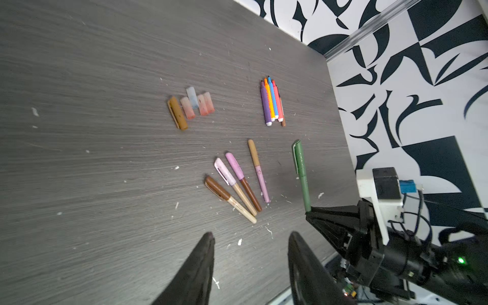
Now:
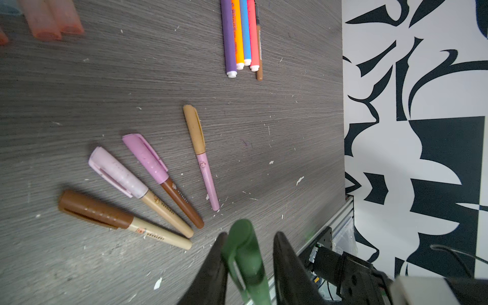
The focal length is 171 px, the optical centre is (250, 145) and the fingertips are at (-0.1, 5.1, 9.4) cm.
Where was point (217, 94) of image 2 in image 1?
[262, 135]
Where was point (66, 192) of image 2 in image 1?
[207, 177]
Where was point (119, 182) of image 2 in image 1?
[224, 175]
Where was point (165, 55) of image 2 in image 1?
[239, 117]
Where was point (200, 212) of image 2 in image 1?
[259, 202]
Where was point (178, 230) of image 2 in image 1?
[249, 209]
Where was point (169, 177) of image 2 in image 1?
[244, 176]
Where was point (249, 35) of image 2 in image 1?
[276, 103]
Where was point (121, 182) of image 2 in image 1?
[226, 175]
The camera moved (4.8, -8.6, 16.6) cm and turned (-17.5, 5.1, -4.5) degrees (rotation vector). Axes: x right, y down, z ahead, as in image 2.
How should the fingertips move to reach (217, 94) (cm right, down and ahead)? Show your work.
Match in image 1: (262, 135)
Lens distortion: small
With the camera's turn undone = (262, 135) rotated by (17.5, -5.1, 4.5) degrees = (250, 80)
Shift in x = 250 - 217 = 33 px
Pixels from centre = 250 - 250 = 0 px
Depth = (focal length * move right - pixels from centre * move ahead) / shift = (171 * 4.8 - 0 * 16.6) / 33 = (820.8 - 0) / 33 = 820.8 / 33 = 24.9 cm
Right of the camera ≈ -4.8 cm
Down from the camera ≈ -6.9 cm
Offset = (right, down, depth) - fingertips = (-4.8, -6.9, 24.9) - (-0.1, 5.1, 9.4) = (-4.7, -12.0, 15.5) cm
Would closing now pinch that exact spot? no
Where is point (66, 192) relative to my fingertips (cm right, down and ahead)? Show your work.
Match in image 1: (207, 177)
Lens distortion: small
With the camera's turn undone = (207, 177) rotated by (17.5, -5.1, 4.5) degrees = (190, 120)
Shift in x = 190 - 66 = 124 px
Pixels from centre = 190 - 250 = -60 px
Depth = (focal length * move right - pixels from centre * move ahead) / shift = (171 * 4.8 - (-60) * 16.6) / 124 = (820.8 - (-996)) / 124 = 1816.8 / 124 = 14.7 cm
Right of the camera ≈ -15.9 cm
Down from the camera ≈ 3.8 cm
Offset = (right, down, depth) - fingertips = (-15.9, 3.8, 14.7) - (-0.1, 5.1, 9.4) = (-15.8, -1.3, 5.3) cm
Would closing now pinch that exact spot? no
